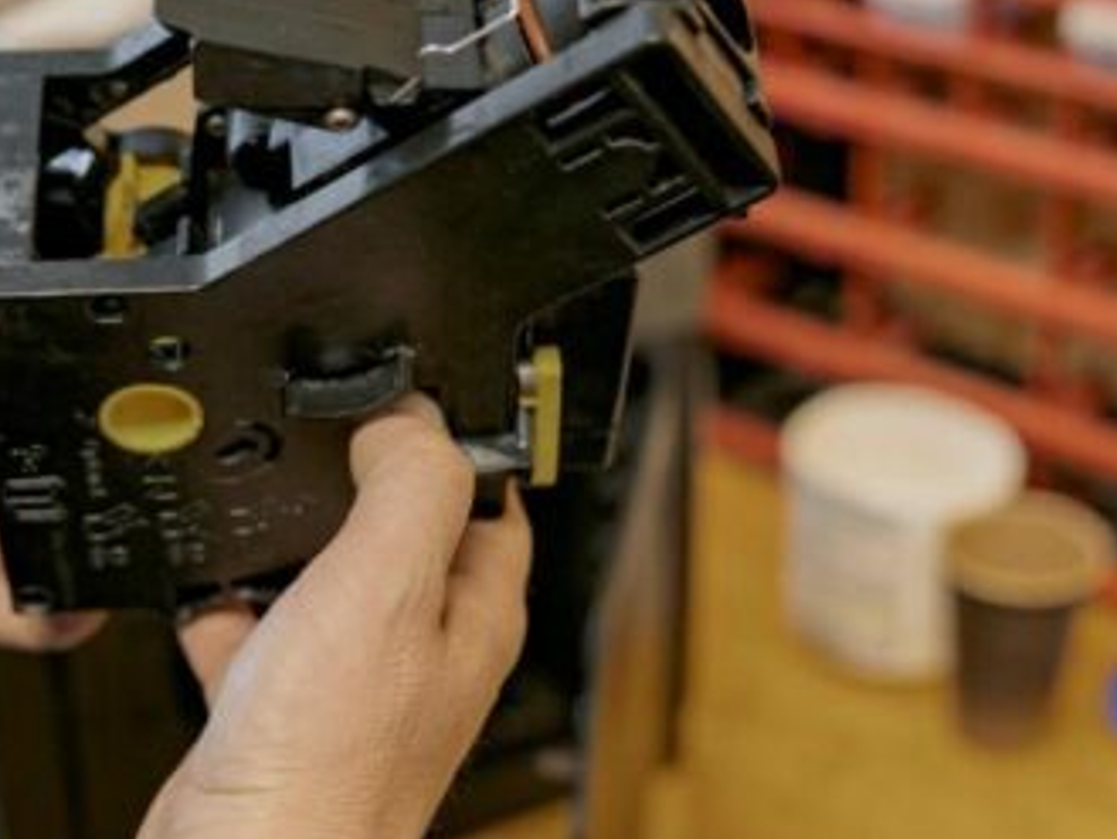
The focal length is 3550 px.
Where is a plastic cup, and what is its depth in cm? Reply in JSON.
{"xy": [884, 518], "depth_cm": 146.8}
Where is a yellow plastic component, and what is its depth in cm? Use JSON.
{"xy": [544, 416], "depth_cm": 95.2}
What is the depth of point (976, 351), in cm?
158.9
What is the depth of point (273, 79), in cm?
87.7
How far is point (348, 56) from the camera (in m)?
0.871
